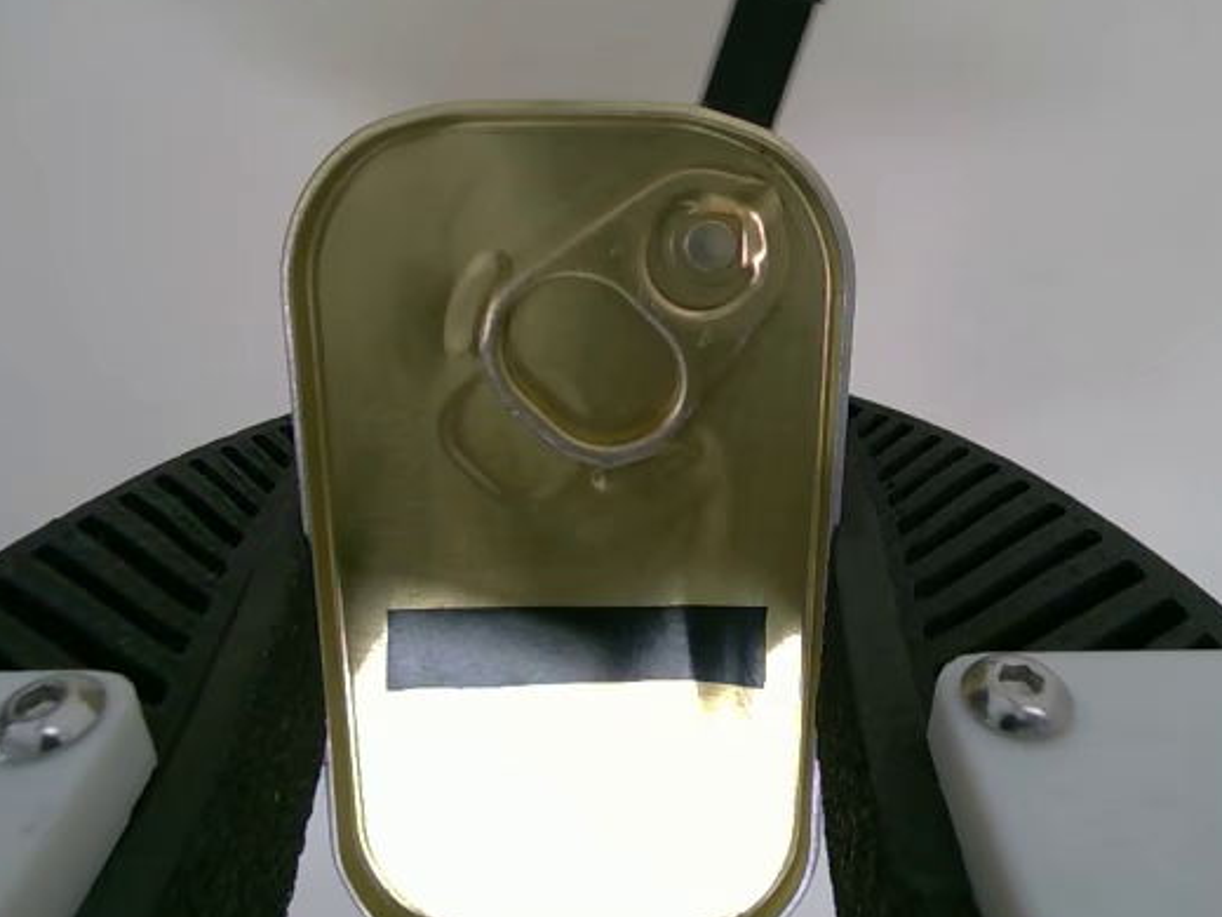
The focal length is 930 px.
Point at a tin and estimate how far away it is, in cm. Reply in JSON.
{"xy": [583, 525], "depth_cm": 9.3}
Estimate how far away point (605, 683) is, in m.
0.095
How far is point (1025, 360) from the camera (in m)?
0.229
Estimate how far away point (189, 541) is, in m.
0.088
